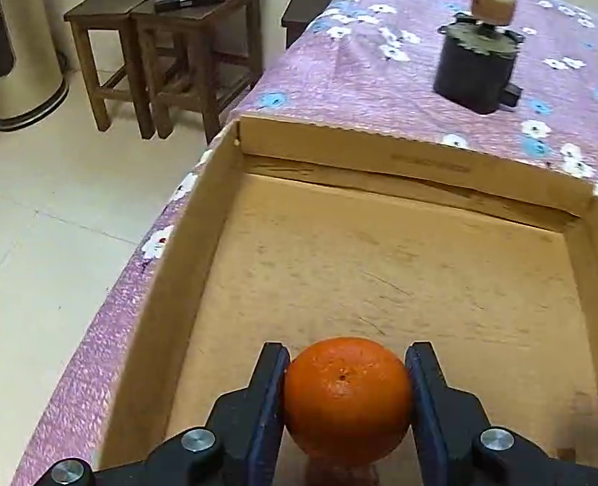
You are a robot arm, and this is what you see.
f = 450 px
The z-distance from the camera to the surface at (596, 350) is 0.181 metres.
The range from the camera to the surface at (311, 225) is 0.219 metres.
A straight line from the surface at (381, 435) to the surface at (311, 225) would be 0.133 metres long.
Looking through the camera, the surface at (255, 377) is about 0.104 metres away.
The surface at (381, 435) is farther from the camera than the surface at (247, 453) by 0.021 metres.
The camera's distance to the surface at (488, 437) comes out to 0.074 metres.
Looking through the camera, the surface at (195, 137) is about 1.459 metres away.
